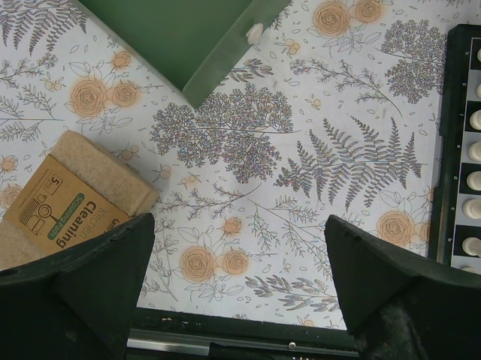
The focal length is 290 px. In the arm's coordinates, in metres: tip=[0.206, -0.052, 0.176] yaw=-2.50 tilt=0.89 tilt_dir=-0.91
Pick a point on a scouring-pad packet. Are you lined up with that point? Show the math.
Scouring-pad packet: at (64, 198)
Where the gripper would land if lowered vertically: (243, 204)
Offset right in the picture ≈ -0.165 m
Offset up in the picture ≈ 0.007 m
Picture right, in the arm's axes = (cos(yaw), sin(yaw)) = (cos(-2.50), sin(-2.50)) = (-0.801, -0.598)
Picture up, in the arm's axes = (-sin(yaw), cos(yaw)) = (0.598, -0.801)
Move = offset right × picture right + offset up × picture up = -0.165 × (-0.801, -0.598) + 0.007 × (0.598, -0.801) = (0.136, 0.093) m
Goal = tip + move = (0.206, -0.052) + (0.136, 0.093) = (0.342, 0.041) m
Distance to move = √(0.136² + 0.093²) = 0.165 m
Lined up (within 0.02 m)? 0.165 ≥ 0.02, so no
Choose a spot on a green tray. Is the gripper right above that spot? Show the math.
Green tray: at (189, 45)
Where the gripper would land if lowered vertically: (243, 204)
Offset right in the picture ≈ -0.062 m
Offset up in the picture ≈ 0.174 m
Picture right, in the arm's axes = (cos(yaw), sin(yaw)) = (cos(-2.50), sin(-2.50)) = (-0.801, -0.598)
Picture up, in the arm's axes = (-sin(yaw), cos(yaw)) = (0.598, -0.801)
Move = offset right × picture right + offset up × picture up = -0.062 × (-0.801, -0.598) + 0.174 × (0.598, -0.801) = (0.154, -0.102) m
Goal = tip + move = (0.206, -0.052) + (0.154, -0.102) = (0.360, -0.154) m
Distance to move = √(0.154² + (-0.102)²) = 0.185 m
Lined up (within 0.02 m)? 0.185 ≥ 0.02, so no
